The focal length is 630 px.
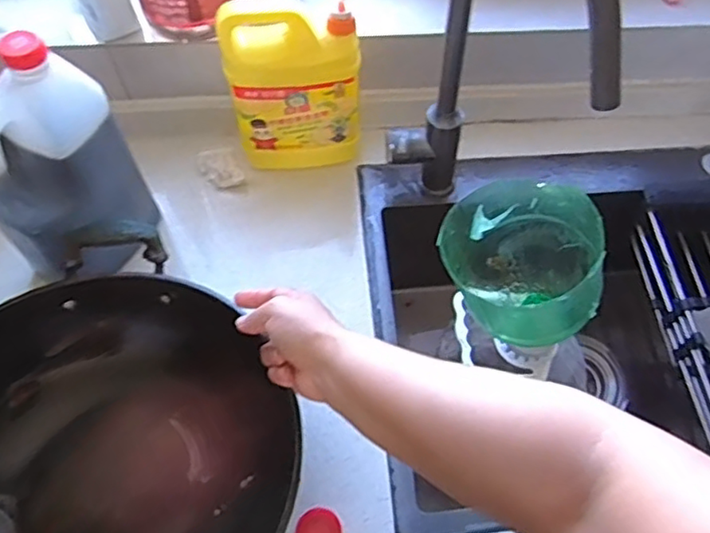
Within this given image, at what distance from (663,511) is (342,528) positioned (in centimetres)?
37.4

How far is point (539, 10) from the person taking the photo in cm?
75.8

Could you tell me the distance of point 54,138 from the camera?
1.892 ft

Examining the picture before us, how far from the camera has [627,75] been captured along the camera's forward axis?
33.33 inches

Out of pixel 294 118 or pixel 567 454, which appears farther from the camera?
pixel 294 118

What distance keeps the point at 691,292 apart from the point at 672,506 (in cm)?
61.1

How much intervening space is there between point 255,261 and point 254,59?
226mm

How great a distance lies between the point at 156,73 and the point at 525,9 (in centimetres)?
46.8

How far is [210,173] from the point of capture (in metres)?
0.783

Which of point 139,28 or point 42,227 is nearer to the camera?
point 42,227

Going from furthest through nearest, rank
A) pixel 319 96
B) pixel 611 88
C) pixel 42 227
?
1. pixel 319 96
2. pixel 42 227
3. pixel 611 88

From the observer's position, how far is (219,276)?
723 millimetres

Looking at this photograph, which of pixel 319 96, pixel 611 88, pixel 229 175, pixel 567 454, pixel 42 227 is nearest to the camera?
pixel 567 454

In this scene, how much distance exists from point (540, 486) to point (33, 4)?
0.878 meters

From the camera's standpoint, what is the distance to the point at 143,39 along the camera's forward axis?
2.421 feet

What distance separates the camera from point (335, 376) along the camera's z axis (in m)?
0.447

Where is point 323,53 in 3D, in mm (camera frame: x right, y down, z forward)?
(-31, -226, 660)

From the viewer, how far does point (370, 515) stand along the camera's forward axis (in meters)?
0.598

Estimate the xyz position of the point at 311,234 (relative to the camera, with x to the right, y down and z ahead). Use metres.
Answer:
(-0.051, -0.039, 0.763)

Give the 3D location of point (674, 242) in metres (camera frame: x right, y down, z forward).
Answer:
(0.448, -0.034, 0.840)

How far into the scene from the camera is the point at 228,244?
74.8 cm

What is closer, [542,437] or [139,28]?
[542,437]

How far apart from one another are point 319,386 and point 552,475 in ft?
0.618
